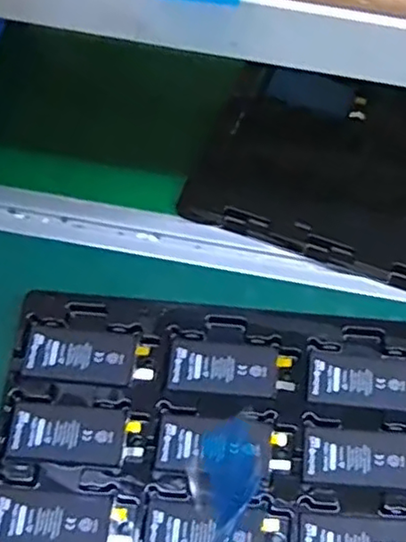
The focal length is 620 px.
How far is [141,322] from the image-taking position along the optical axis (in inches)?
19.45

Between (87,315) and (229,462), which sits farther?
(87,315)

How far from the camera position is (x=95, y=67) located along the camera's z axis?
2.429 feet

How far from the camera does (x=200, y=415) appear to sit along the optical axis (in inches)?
17.99

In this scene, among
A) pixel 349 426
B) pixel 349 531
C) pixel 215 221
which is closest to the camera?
pixel 349 531

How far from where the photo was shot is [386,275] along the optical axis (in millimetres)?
520

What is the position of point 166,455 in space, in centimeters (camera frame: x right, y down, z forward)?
(-2.7, 13.4, 44.1)

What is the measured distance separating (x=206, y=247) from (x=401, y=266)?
0.166 m

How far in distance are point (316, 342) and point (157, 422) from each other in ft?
0.453

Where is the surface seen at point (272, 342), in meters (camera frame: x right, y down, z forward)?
(0.055, 0.057, 0.484)

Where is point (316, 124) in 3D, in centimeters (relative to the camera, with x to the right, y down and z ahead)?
(10.7, -13.1, 60.2)

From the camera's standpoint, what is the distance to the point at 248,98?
0.608 m

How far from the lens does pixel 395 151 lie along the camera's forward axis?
1.920 feet

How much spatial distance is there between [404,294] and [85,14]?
0.306 metres

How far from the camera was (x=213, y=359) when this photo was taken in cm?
47.8

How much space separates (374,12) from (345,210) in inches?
8.54

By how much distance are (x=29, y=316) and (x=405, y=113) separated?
38.4 cm

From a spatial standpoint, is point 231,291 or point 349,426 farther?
point 231,291

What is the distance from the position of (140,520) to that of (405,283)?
0.942ft

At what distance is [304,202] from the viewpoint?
560mm

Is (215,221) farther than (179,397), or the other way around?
(215,221)

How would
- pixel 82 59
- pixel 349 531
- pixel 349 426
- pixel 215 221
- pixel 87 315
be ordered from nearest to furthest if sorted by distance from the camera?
pixel 349 531 → pixel 349 426 → pixel 87 315 → pixel 215 221 → pixel 82 59

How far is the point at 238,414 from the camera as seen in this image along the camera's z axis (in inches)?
17.95
